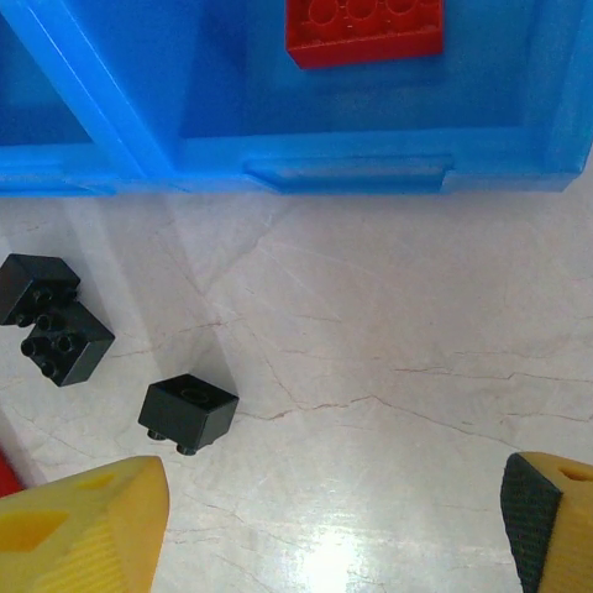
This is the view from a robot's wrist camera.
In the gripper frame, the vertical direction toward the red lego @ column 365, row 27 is up.
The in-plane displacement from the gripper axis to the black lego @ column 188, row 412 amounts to 0.062 m left and 0.065 m down.
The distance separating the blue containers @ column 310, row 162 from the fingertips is 0.114 m.
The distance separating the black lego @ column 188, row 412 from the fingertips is 0.134 m.
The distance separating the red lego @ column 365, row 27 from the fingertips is 0.179 m.
